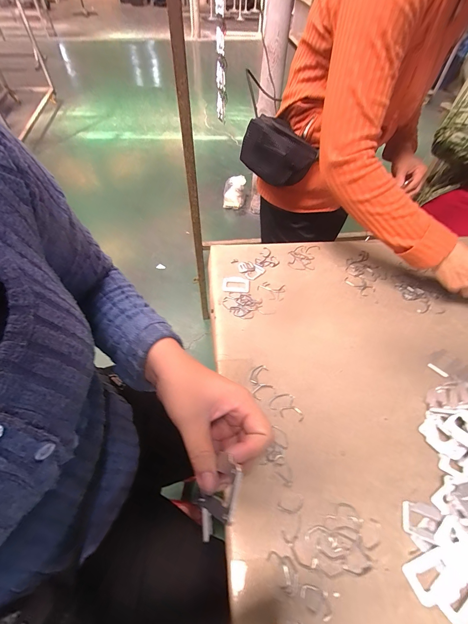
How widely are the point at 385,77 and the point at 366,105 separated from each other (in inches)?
1.35

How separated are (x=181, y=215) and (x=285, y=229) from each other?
1.40m

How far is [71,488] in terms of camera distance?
24.6 centimetres

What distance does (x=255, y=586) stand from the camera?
0.964ft

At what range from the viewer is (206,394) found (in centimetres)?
22.6

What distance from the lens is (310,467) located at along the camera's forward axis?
1.188ft

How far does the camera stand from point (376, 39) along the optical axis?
1.188 feet

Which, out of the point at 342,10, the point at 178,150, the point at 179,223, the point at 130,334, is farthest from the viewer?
the point at 178,150

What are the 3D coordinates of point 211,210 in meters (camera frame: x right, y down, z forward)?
(-0.163, -0.747, 2.031)

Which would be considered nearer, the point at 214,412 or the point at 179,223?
the point at 214,412

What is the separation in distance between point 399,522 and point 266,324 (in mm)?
314

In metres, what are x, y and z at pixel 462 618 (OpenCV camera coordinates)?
(0.230, 0.308, 0.277)

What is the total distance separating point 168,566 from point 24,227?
1.579 ft

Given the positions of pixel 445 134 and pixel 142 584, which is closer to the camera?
pixel 142 584

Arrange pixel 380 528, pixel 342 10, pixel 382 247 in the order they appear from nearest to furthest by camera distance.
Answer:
pixel 380 528 < pixel 342 10 < pixel 382 247

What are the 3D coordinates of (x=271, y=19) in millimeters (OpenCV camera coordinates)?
(163, -1252, 1182)

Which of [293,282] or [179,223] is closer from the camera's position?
[293,282]

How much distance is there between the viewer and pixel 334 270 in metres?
0.58

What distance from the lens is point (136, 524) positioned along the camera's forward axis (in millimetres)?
420

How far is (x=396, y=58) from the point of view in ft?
1.24

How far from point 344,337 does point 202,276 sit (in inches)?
31.76

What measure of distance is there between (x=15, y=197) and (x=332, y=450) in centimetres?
43.2

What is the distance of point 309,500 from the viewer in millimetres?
340
